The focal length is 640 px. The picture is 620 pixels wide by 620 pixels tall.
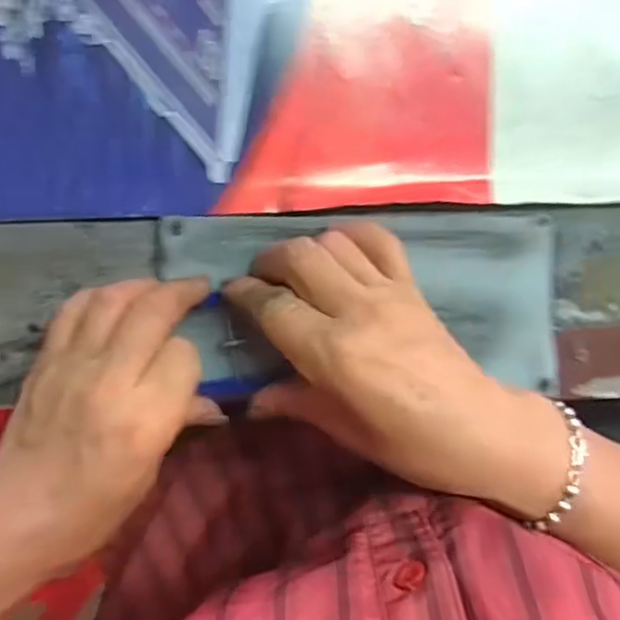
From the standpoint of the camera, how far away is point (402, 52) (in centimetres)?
32.1

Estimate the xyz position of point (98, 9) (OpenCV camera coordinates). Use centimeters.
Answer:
(-10.6, -14.9, 31.1)

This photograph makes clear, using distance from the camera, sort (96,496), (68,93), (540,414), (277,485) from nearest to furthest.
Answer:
1. (96,496)
2. (540,414)
3. (68,93)
4. (277,485)

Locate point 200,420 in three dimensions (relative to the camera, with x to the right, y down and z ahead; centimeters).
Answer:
(-5.5, 5.4, 31.1)

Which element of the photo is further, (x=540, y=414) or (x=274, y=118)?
(x=274, y=118)

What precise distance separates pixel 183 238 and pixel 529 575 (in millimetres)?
213

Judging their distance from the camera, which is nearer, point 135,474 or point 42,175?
point 135,474

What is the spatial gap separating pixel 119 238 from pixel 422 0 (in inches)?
7.59

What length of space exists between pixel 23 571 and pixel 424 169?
0.847 feet

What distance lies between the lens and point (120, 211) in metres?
0.326

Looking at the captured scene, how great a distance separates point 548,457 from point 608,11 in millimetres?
219

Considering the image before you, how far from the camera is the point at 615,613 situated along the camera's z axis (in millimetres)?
229

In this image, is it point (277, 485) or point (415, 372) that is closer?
point (415, 372)

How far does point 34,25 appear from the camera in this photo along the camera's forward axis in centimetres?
31.1

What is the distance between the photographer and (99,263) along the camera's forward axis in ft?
1.075

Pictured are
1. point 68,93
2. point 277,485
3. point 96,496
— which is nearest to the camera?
point 96,496

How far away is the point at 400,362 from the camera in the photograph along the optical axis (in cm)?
26.3

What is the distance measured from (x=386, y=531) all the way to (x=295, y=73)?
0.222 metres

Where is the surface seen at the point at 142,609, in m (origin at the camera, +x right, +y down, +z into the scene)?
(-0.105, 0.185, 0.390)

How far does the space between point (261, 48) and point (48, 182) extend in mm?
128

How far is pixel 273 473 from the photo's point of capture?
1.360 ft

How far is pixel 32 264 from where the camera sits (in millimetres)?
325

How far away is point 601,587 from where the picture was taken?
0.773 ft
